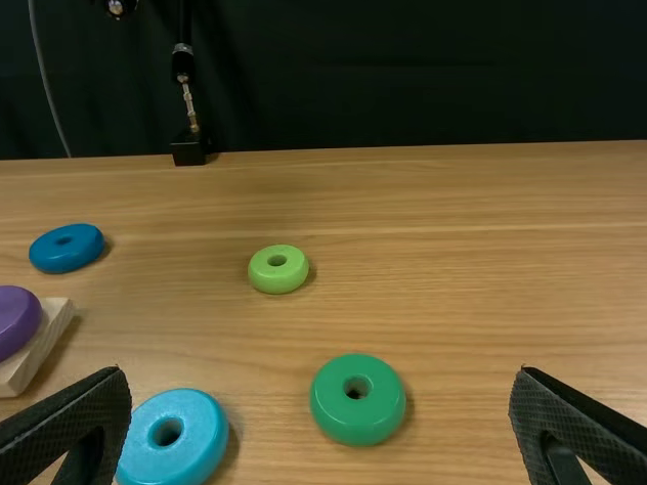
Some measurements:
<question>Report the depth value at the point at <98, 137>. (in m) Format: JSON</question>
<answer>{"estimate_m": 0.713}</answer>
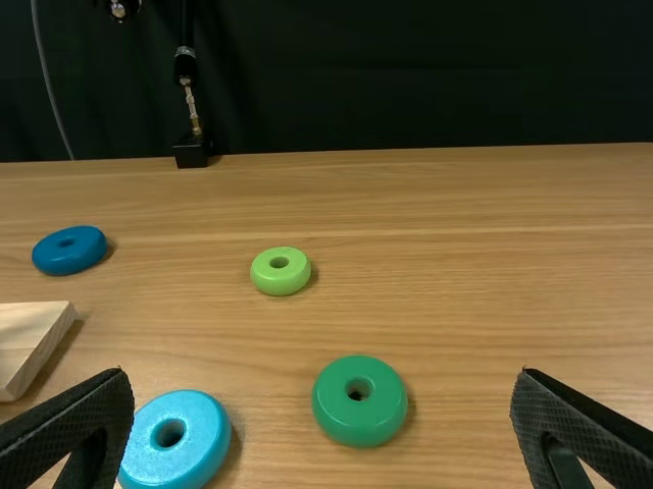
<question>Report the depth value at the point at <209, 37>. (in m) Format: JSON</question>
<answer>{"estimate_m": 0.630}</answer>
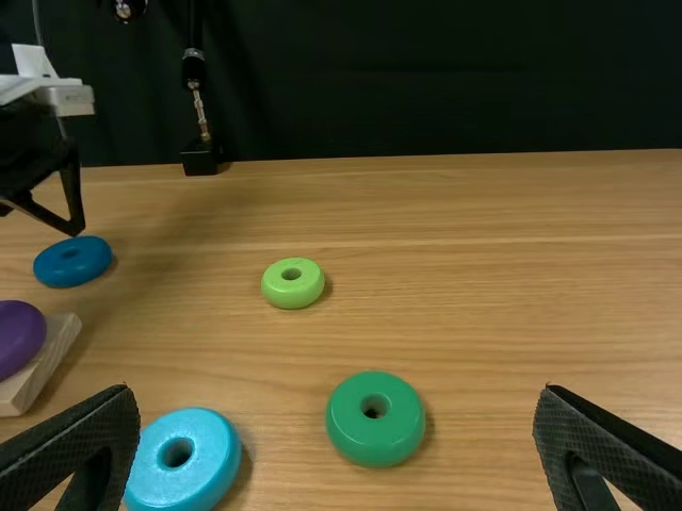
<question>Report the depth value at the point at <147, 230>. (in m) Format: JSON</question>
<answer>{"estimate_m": 0.463}</answer>
